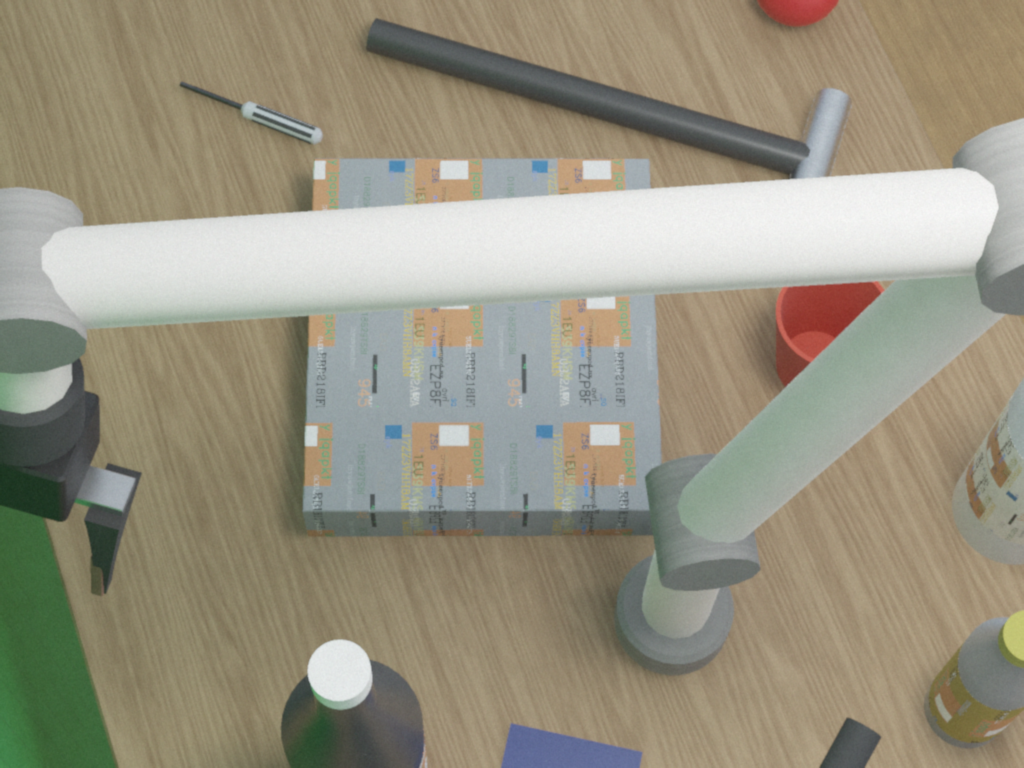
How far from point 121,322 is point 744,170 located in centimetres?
68.0

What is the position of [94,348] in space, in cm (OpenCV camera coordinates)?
(-28.1, -2.4, 137.2)

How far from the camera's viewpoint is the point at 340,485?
1.284 m

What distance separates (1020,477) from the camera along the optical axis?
3.970 feet

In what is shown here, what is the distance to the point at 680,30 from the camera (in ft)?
4.856

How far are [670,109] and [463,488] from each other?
325 millimetres

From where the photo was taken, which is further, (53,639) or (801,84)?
(53,639)

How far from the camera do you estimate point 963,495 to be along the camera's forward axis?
1309mm

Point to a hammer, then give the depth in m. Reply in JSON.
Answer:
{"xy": [626, 103], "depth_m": 1.426}

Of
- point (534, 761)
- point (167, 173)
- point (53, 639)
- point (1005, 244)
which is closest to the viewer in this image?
point (1005, 244)

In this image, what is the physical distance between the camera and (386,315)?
4.367 feet

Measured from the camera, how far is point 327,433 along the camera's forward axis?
1298 mm

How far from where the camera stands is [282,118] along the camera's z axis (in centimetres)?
143.1

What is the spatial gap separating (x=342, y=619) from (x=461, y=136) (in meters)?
0.362

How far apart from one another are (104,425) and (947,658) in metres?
0.570

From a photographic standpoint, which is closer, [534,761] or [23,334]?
[23,334]

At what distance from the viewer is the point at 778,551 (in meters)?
1.325

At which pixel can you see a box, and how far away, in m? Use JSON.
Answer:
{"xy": [480, 385], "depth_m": 1.313}

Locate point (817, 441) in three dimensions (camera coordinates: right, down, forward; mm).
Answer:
(146, 28, 976)
